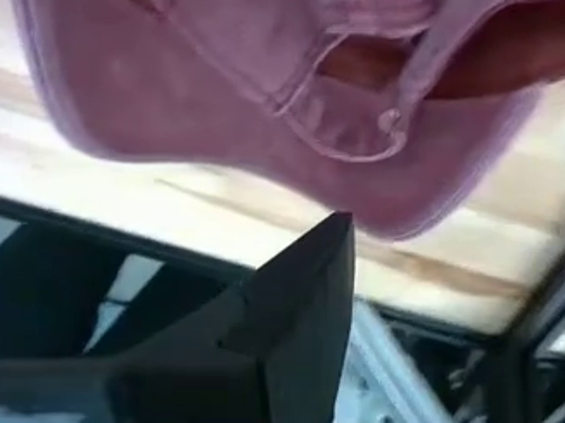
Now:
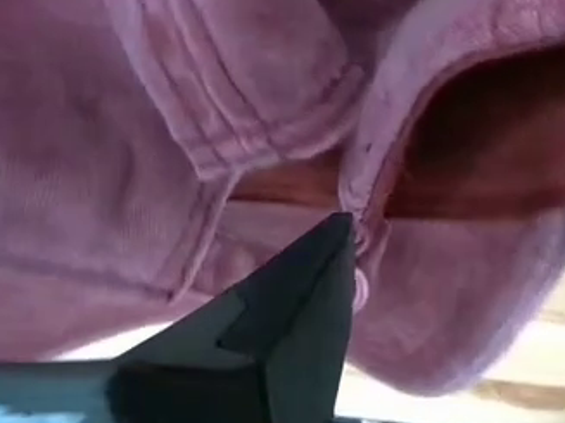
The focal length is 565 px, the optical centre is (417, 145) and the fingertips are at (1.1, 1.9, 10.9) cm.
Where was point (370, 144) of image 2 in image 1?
[438, 48]
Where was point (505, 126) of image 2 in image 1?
[510, 38]
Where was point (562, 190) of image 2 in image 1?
[534, 75]
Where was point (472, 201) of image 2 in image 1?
[481, 84]
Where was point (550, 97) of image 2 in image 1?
[538, 24]
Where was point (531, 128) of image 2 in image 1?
[524, 40]
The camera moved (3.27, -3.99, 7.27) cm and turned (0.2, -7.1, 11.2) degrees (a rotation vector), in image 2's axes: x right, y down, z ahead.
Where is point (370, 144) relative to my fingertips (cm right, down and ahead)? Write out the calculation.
Same point in image 1: (438, 48)
Lens distortion: small
Without the rotation = (438, 48) rotated by (-0.2, 7.1, -11.2) degrees = (489, 40)
Disparity in x = 489 - 370 = 119 px
Pixels from centre = 489 - 417 = 72 px
Depth = (focal length * move right - pixels from centre * move ahead) / disparity = (565 * 3.27 - 72 * 7.27) / 119 = (1847.55 - 523.44) / 119 = 1324.11 / 119 = 11.1 cm
Right of the camera = (x - centre x) * depth / focal length = (370 - 417) * 11.1 / 565 = -0.9 cm
Down from the camera = (y - centre y) * depth / focal length = (144 - 145) * 11.1 / 565 = 0.0 cm
From the fingertips = (right, down, depth) - fingertips = (-0.9, 0.0, 11.1) - (1.1, 1.9, 10.9) = (-2.0, -1.9, 0.2) cm
Would the fingertips close on that exact spot? maybe
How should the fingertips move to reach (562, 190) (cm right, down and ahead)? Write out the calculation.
Same point in image 1: (534, 75)
Lens distortion: small
Without the rotation = (534, 75) rotated by (-0.2, 7.1, -11.2) degrees = (592, 46)
Disparity in y = 46 - 190 = -144 px
Pixels from centre = 46 - 145 = -99 px
Depth = (focal length * move down - pixels from centre * move ahead) / disparity = (565 * (-3.99) - (-99) * 7.27) / (-144) = (-2254.35 - (-719.73)) / (-144) = -1534.62 / (-144) = 10.7 cm
Right of the camera = (x - centre x) * depth / focal length = (562 - 417) * 10.7 / 565 = 2.7 cm
Down from the camera = (y - centre y) * depth / focal length = (190 - 145) * 10.7 / 565 = 0.9 cm
From the fingertips = (right, down, depth) - fingertips = (2.7, 0.9, 10.7) - (1.1, 1.9, 10.9) = (1.6, -1.0, -0.2) cm
Would the fingertips close on that exact spot? maybe
